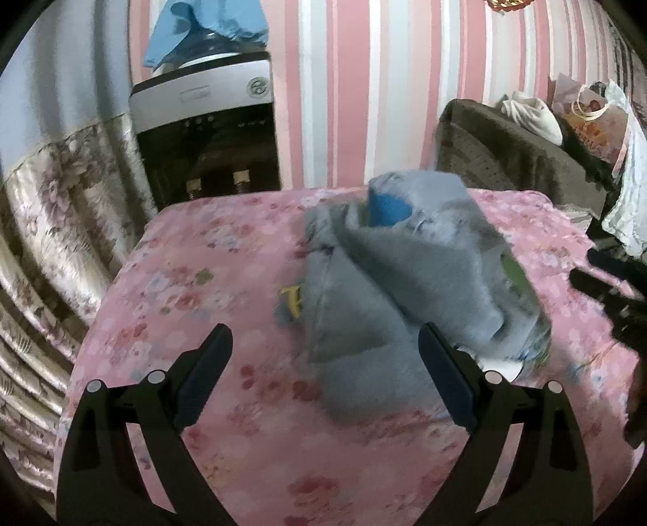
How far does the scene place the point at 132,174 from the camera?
0.62 metres

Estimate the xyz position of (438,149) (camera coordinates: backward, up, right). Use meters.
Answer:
(-0.902, 0.475, 0.490)

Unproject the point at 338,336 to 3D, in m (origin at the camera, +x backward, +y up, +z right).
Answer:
(-0.164, -0.051, 0.010)

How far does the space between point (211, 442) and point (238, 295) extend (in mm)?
166

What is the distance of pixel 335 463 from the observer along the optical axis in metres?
0.14

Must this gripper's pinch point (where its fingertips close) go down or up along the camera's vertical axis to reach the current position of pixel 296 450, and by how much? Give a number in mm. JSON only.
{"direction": "down", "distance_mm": 110}

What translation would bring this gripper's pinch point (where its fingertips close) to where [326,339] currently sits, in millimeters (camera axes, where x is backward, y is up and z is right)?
(-33, -18, 3)

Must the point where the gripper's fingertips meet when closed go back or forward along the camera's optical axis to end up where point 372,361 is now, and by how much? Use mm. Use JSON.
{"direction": "forward", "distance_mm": 22}

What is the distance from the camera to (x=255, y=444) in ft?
0.51

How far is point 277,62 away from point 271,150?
1.296 ft

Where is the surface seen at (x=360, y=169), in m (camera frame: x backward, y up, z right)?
(-0.935, 0.363, 0.146)

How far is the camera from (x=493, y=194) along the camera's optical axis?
0.50 m

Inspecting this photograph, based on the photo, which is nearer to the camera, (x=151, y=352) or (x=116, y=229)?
(x=151, y=352)

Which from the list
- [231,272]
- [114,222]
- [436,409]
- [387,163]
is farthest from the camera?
[387,163]

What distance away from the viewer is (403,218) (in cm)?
20.1

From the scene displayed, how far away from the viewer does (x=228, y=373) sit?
202 mm

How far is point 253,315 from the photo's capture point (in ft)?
0.83

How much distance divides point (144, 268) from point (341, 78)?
31.89 inches

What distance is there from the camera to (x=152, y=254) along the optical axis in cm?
33.6

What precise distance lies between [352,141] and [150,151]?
684 millimetres

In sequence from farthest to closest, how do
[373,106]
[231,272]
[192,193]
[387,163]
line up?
[387,163] → [373,106] → [192,193] → [231,272]

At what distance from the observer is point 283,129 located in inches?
30.99

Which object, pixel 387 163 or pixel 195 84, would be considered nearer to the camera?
pixel 195 84

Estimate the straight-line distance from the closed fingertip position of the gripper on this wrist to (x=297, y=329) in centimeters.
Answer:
11.8

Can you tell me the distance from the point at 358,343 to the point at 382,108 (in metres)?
0.89

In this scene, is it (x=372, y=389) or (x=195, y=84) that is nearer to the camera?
(x=372, y=389)

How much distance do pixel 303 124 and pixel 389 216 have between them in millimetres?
739
